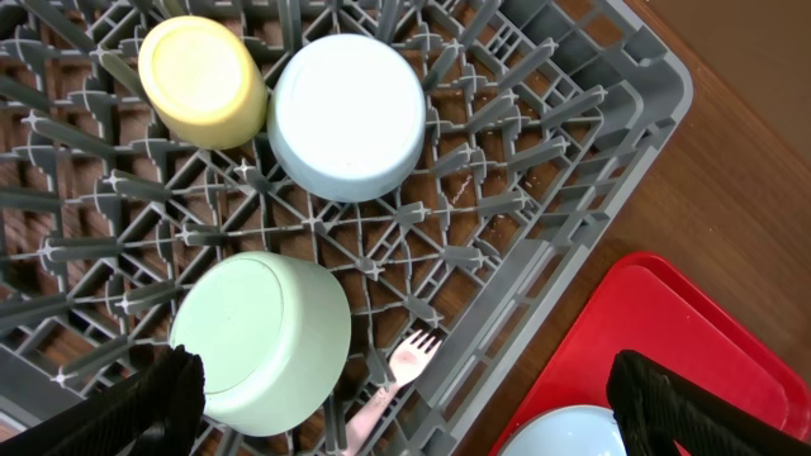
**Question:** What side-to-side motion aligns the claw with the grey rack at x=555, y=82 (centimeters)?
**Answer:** Right by 14.1 cm.

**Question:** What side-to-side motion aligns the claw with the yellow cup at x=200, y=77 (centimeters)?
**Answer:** Left by 11.0 cm.

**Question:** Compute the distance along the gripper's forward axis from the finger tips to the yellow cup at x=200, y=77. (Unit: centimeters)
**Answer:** Roughly 16.2 cm.

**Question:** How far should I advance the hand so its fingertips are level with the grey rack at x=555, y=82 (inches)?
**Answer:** Roughly 13.2 in.

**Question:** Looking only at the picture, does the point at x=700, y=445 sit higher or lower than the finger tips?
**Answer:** Lower.

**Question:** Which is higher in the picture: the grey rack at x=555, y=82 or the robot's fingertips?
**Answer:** The grey rack at x=555, y=82.

